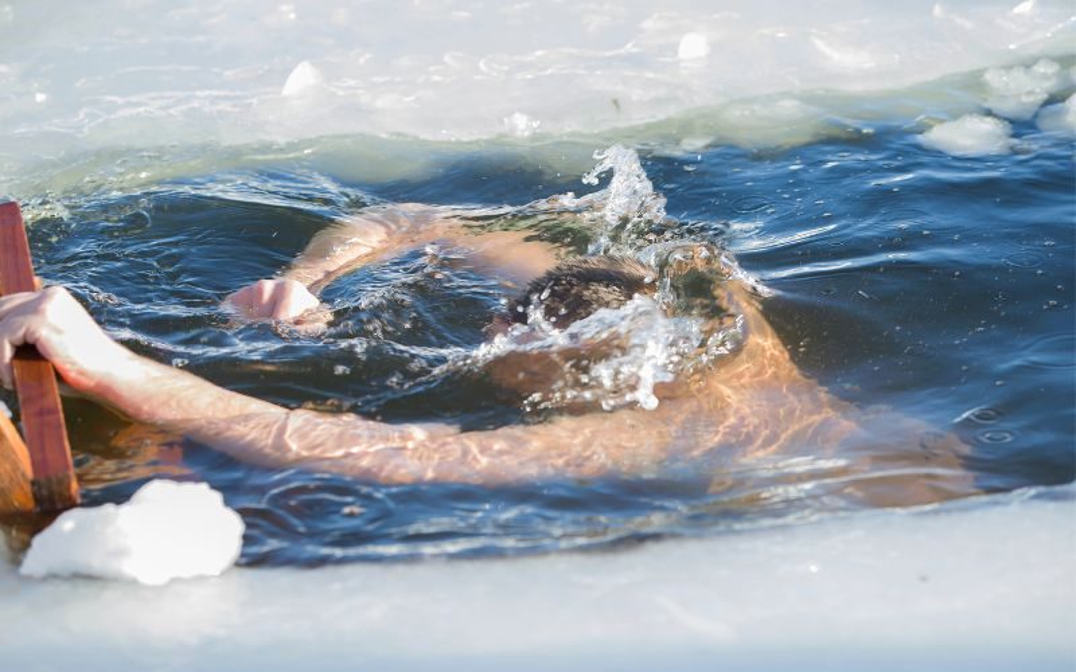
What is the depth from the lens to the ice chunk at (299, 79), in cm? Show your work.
Opposite edges: (281, 94), (320, 71)
Actual span across the view ≈ 20.8 cm
Span in the image = sqrt((320 - 281)^2 + (94 - 71)^2) = 45 px
Focal length ≈ 1140 px
Distance from the camera = focal length * actual span / span in the image = 1140 * 20.8 / 45 = 526.9 cm
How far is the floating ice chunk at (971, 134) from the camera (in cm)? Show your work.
Opposite edges: (916, 137), (1012, 137)
Actual span across the view ≈ 38.4 cm
Span in the image = 1012 - 916 = 96 px
Distance from the camera = focal length * actual span / span in the image = 1140 * 38.4 / 96 = 456.0 cm
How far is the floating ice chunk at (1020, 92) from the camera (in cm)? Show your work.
Opposite edges: (986, 93), (1070, 77)
Actual span across the view ≈ 37.3 cm
Span in the image = sqrt((1070 - 986)^2 + (93 - 77)^2) = 86 px
Distance from the camera = focal length * actual span / span in the image = 1140 * 37.3 / 86 = 494.4 cm
